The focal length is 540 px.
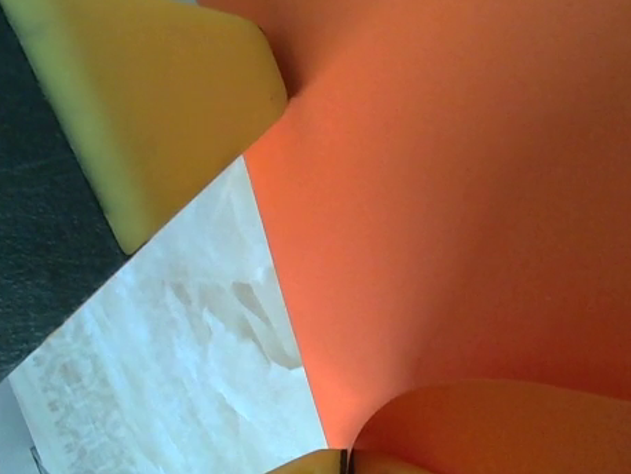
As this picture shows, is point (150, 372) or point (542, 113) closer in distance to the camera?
point (542, 113)

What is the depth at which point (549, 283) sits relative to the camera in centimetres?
6.8

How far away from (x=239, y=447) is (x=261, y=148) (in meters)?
0.099

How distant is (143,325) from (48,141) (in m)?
0.138

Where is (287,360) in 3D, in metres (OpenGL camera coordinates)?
(-0.006, -0.029, -0.125)

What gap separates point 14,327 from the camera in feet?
0.215

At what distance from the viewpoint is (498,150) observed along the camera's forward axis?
0.226 feet

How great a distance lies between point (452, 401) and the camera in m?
0.077

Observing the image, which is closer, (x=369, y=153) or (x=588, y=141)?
(x=588, y=141)

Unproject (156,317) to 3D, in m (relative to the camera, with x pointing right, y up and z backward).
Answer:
(-0.052, -0.027, -0.180)

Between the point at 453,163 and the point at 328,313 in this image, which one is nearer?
the point at 453,163

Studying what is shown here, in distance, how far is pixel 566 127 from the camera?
6.1 centimetres

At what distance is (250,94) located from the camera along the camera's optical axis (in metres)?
0.084

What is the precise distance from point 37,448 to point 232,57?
0.608 metres

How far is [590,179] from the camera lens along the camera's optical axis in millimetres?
61

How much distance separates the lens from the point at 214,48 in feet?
0.262
